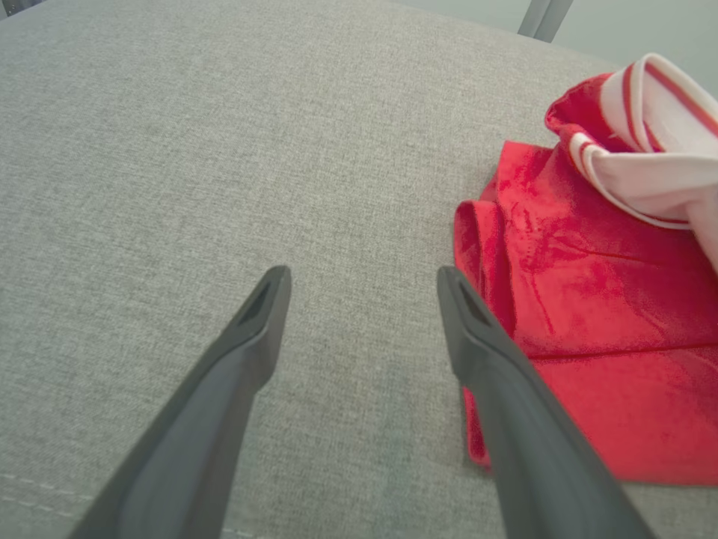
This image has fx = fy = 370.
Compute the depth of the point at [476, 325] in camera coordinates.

about 82mm

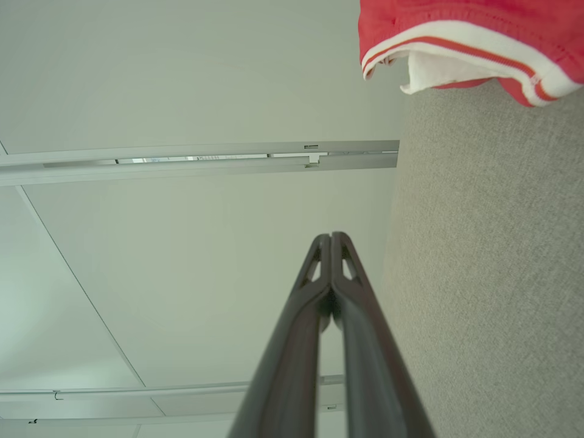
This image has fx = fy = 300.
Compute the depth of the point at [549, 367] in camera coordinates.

about 150mm

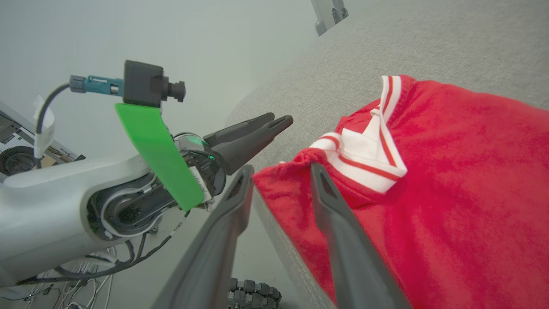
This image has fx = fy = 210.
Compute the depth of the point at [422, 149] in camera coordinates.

about 161mm

